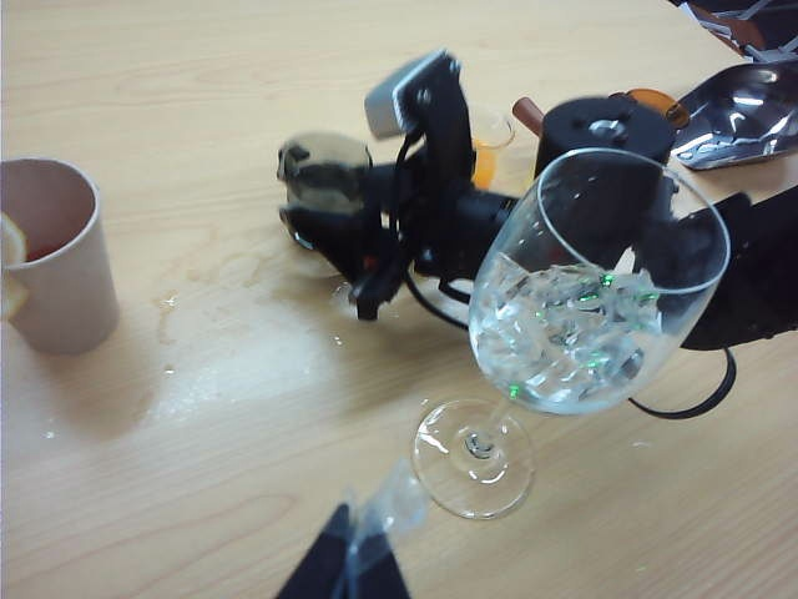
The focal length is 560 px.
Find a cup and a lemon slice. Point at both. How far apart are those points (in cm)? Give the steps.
Cup: at (67, 315), depth ≈ 30.0 cm
Lemon slice: at (15, 246), depth ≈ 26.1 cm
Offset across the image ≈ 3.2 cm
Depth offset = 30.0 − 26.1 = 3.9 cm
Distance = √(offset across the image² + depth offset²) = √(3.2² + 3.9²) = 5.0 cm
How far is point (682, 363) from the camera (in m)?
0.409
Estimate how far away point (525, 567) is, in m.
0.306
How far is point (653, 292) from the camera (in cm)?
18.6
